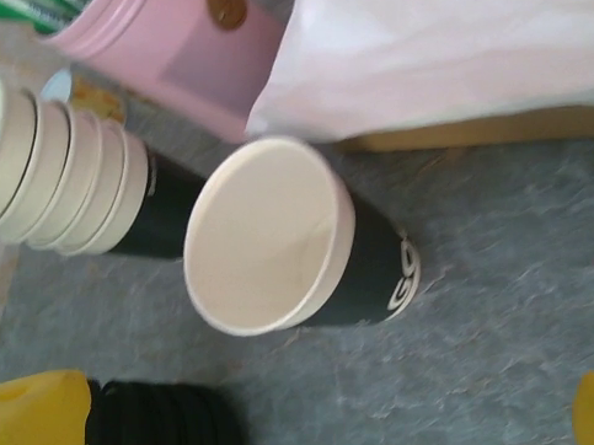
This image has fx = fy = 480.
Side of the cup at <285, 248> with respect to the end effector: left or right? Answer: Measured against the claw, the cup at <285, 248> lies left.
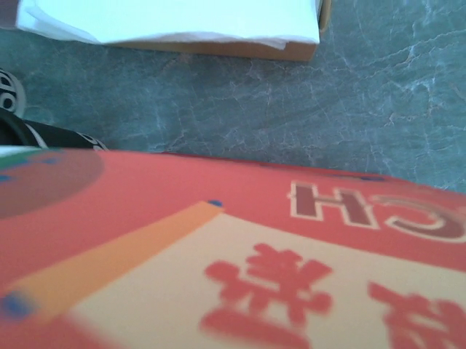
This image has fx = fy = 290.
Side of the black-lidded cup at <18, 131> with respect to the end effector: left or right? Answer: Measured against the claw, the black-lidded cup at <18, 131> lies left.
